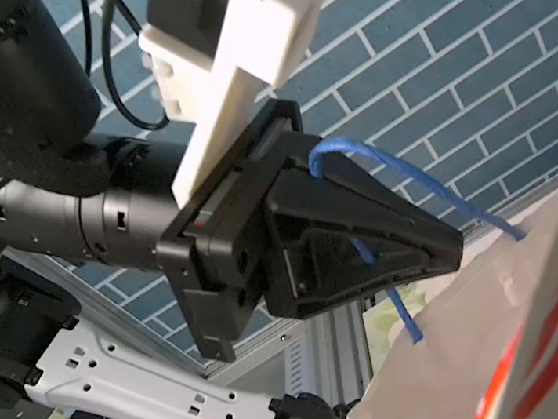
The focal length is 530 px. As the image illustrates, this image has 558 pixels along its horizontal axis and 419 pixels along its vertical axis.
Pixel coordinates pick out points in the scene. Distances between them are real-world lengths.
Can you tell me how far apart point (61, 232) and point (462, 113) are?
0.542 m

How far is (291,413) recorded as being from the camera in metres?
0.489

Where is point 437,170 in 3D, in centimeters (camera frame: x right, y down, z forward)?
(22.7, -5.1, 71.7)

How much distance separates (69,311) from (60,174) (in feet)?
0.927

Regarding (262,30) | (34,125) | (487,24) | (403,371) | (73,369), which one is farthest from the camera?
(487,24)

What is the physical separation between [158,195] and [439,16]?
0.485 metres

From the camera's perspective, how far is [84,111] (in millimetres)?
246

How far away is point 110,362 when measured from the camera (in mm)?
490

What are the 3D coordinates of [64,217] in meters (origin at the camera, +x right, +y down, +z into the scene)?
(-0.088, 0.004, 0.266)

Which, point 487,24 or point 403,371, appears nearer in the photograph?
point 403,371

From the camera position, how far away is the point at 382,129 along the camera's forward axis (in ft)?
2.250

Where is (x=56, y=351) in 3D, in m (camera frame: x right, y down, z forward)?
(-0.167, 0.107, 0.486)

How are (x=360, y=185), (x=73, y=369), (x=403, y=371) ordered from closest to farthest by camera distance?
1. (x=360, y=185)
2. (x=403, y=371)
3. (x=73, y=369)

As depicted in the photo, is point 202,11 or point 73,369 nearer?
point 202,11

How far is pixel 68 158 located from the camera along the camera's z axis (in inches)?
9.79

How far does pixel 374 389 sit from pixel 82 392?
301mm

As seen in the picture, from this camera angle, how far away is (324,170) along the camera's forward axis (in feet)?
0.688

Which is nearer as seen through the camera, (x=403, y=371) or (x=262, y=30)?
(x=262, y=30)

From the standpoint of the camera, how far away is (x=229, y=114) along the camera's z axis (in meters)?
0.207

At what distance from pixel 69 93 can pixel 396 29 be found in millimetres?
469

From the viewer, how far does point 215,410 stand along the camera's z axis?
485 millimetres

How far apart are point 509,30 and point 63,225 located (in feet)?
1.822

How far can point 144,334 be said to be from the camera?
85.3 cm
